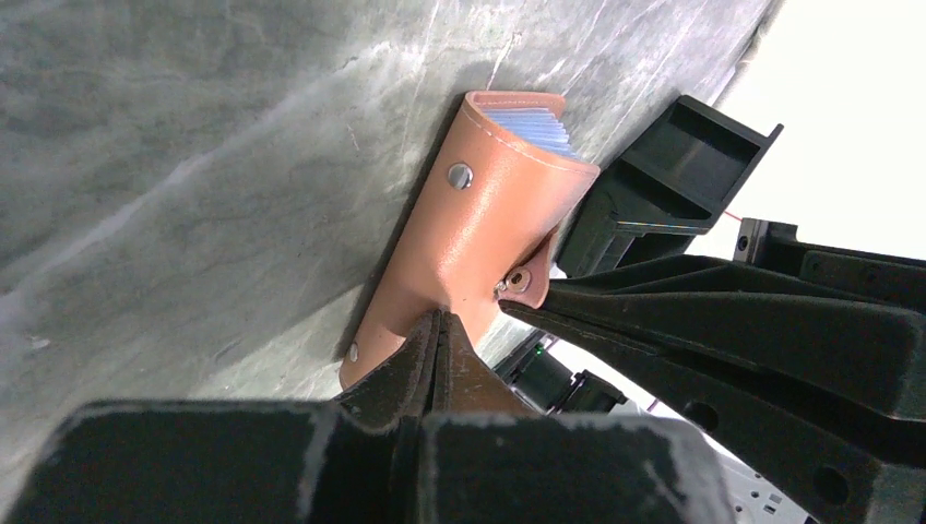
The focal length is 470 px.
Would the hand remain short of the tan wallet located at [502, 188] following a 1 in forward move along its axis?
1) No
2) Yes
1
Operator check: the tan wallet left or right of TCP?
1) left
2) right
2
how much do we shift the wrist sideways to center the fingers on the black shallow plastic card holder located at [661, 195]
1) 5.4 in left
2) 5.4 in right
2
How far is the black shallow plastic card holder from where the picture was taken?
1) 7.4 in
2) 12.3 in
2
